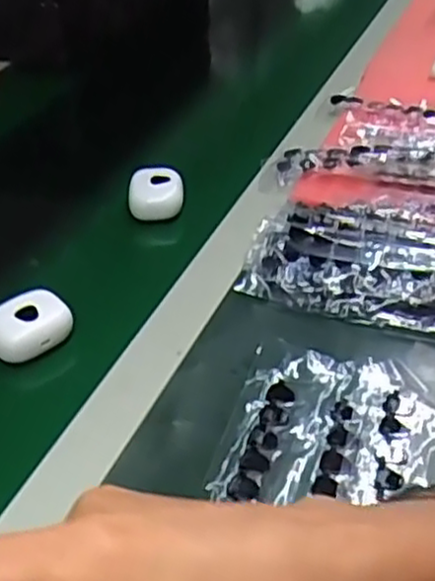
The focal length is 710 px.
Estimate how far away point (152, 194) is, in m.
0.600
